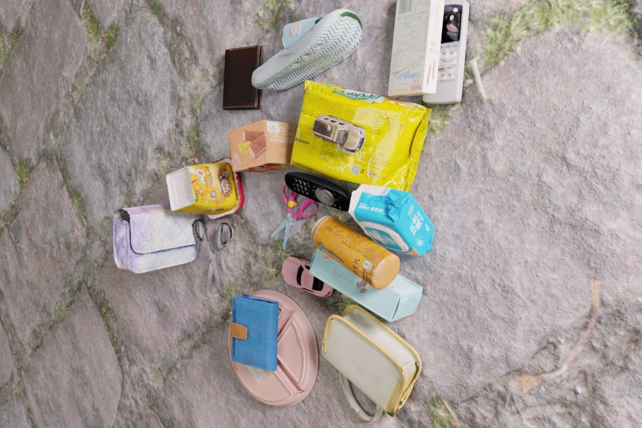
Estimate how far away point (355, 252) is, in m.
0.818
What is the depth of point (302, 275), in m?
0.977
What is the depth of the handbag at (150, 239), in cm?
114.6
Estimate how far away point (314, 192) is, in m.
0.949
